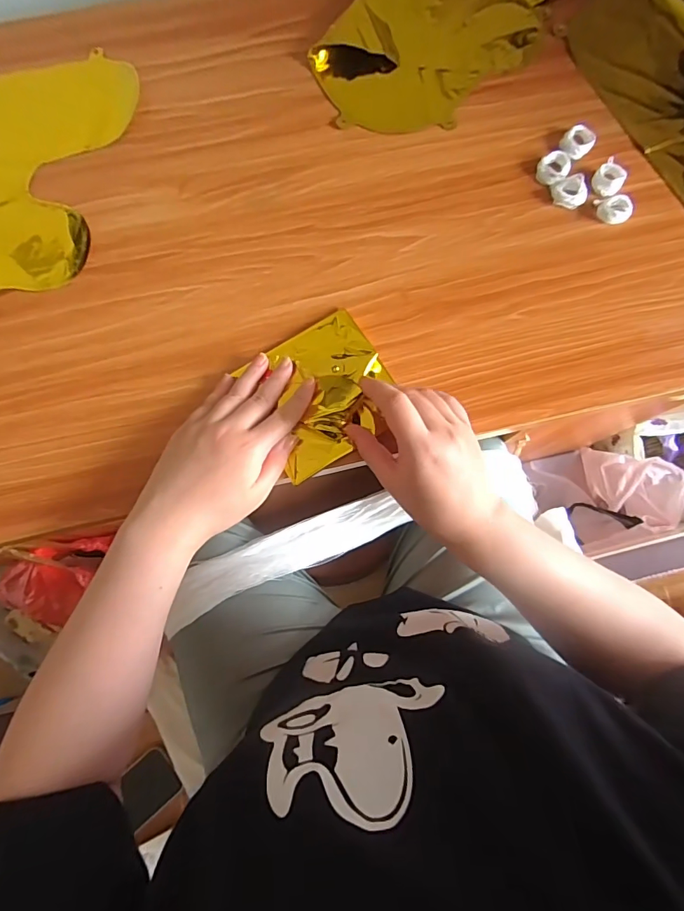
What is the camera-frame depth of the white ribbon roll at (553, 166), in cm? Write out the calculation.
Edge pixels: (535, 178), (570, 158)
Actual size parallel to the image plane ≈ 3.9 cm
Size in the image = √((570 − 535)² + (178 − 158)²) = 40 px
Focal length ≈ 440 px
Depth = focal length × actual size ÷ size in the image = 440 × 3.9 ÷ 40 = 42.9 cm
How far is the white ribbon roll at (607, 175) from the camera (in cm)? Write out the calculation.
Edge pixels: (622, 167), (594, 194)
Actual size parallel to the image plane ≈ 3.7 cm
Size in the image = √((622 − 594)² + (194 − 167)²) = 39 px
Depth = focal length × actual size ÷ size in the image = 440 × 3.7 ÷ 39 = 41.7 cm
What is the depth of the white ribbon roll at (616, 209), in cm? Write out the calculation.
Edge pixels: (594, 209), (633, 209)
Actual size parallel to the image plane ≈ 3.7 cm
Size in the image = 633 − 594 = 39 px
Depth = focal length × actual size ÷ size in the image = 440 × 3.7 ÷ 39 = 41.7 cm
